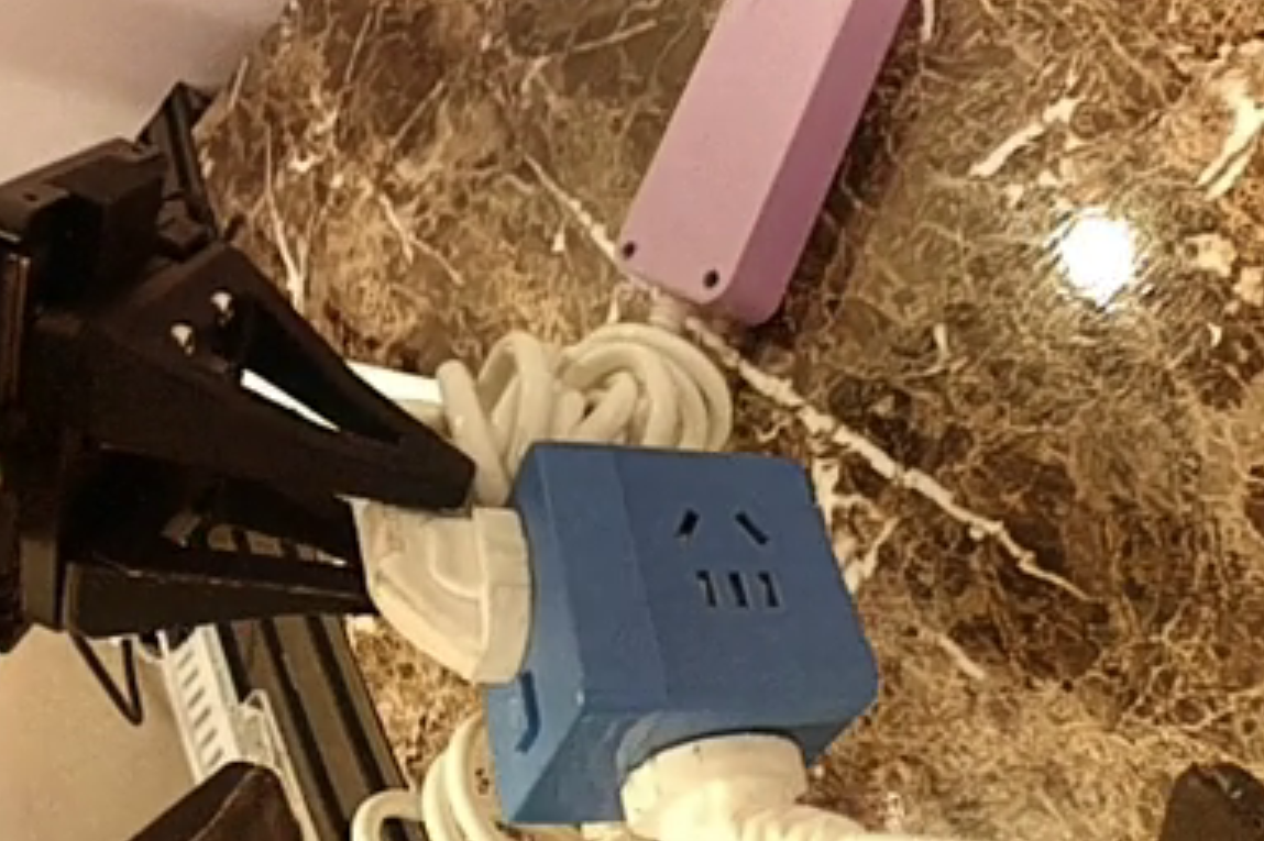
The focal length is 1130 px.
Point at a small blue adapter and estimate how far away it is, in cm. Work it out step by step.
Pixel: (691, 595)
Edges: (529, 634), (863, 634)
Span in the image = 863 - 529 = 334 px
True span ≈ 6.2 cm
Depth = focal length × true span / span in the image = 1130 × 6.2 / 334 = 21.0 cm
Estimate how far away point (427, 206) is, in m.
0.48
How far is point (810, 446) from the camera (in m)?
0.34
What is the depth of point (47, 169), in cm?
19.6
